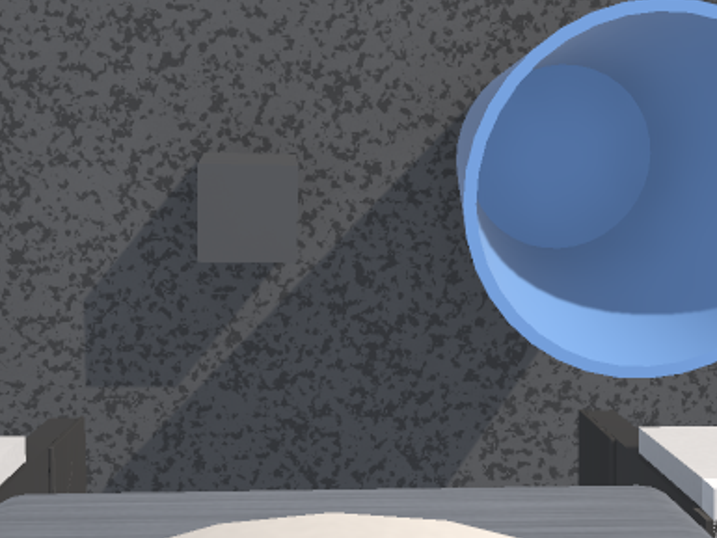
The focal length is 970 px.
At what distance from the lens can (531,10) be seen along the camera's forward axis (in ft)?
0.952

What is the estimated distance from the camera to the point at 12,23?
27.7 cm

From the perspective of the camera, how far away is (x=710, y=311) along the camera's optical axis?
0.816ft

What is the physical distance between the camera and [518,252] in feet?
0.950

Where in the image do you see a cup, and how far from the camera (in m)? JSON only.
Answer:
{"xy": [649, 187], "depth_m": 0.299}

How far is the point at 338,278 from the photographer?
11.95 inches

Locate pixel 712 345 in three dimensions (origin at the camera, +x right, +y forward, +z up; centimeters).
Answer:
(8.5, 23.8, -1.8)

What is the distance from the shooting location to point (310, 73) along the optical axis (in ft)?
0.946

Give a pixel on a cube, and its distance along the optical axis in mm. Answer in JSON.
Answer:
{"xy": [246, 207], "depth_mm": 268}

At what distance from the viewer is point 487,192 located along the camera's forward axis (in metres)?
0.298

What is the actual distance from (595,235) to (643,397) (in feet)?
0.193

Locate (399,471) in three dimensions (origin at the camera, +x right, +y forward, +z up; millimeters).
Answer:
(13, 320, -66)

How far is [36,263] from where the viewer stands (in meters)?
0.294

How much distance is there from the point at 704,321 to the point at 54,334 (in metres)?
0.188
